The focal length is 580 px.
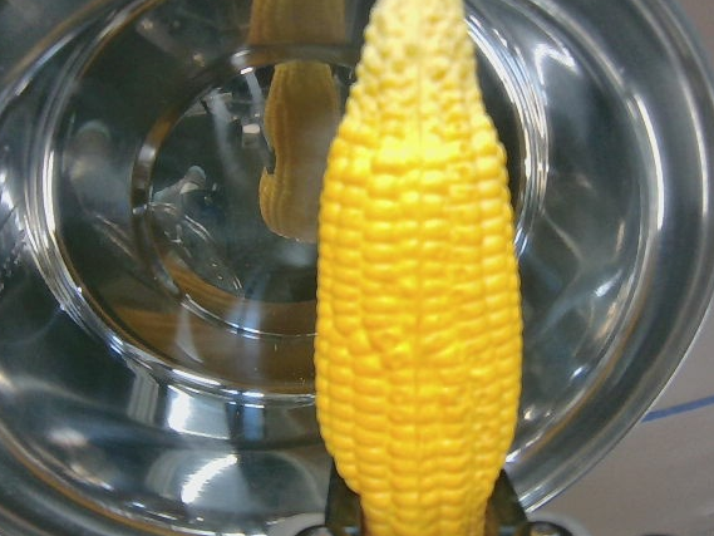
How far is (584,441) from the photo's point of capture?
0.217 meters

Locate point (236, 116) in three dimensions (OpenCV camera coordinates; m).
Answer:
(-0.048, -0.060, 0.231)

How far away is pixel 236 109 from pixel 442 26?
0.140 meters

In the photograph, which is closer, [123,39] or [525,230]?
[123,39]

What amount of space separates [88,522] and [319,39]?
7.38 inches

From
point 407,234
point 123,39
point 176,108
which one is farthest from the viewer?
point 176,108

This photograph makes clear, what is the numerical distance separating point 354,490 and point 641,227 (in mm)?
125

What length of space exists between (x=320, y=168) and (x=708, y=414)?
0.391m

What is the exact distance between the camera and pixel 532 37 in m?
0.177

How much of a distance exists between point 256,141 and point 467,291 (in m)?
0.145

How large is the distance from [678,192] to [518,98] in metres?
0.065

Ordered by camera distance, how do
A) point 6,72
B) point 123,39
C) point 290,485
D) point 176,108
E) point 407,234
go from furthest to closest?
point 290,485 > point 176,108 > point 123,39 > point 6,72 > point 407,234

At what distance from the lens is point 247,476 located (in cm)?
24.2

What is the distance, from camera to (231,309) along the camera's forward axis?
10.65 inches

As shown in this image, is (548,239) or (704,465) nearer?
(548,239)

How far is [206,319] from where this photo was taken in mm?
267

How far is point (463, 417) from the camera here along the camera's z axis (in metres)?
0.127

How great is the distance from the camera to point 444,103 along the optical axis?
4.28 inches

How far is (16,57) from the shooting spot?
0.136 meters

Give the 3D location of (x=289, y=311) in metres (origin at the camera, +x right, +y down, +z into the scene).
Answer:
(-0.032, 0.021, 0.277)

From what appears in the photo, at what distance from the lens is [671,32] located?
0.451 ft

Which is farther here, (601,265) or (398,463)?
(601,265)

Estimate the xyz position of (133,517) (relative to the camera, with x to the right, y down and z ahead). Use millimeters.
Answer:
(-77, 87, 202)
